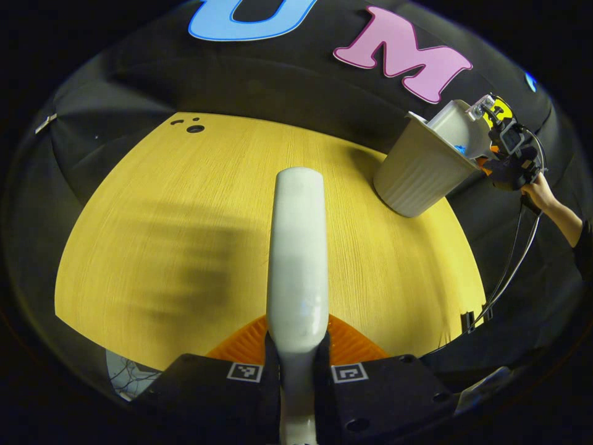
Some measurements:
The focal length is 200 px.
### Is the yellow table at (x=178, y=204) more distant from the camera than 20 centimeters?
yes

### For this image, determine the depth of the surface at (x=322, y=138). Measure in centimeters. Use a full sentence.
Relative to the camera, the surface at (x=322, y=138) sits at a depth of 59.9 centimeters.

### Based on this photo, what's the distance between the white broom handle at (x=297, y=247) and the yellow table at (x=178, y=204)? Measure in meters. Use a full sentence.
The white broom handle at (x=297, y=247) and the yellow table at (x=178, y=204) sit about 0.297 meters from each other.

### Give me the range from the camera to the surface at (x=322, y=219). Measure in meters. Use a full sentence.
The surface at (x=322, y=219) has a depth from the camera of 0.136 meters.

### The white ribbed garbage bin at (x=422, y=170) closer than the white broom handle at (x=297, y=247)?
no

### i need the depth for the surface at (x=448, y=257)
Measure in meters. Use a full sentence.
The camera sees the surface at (x=448, y=257) at a depth of 0.433 meters.

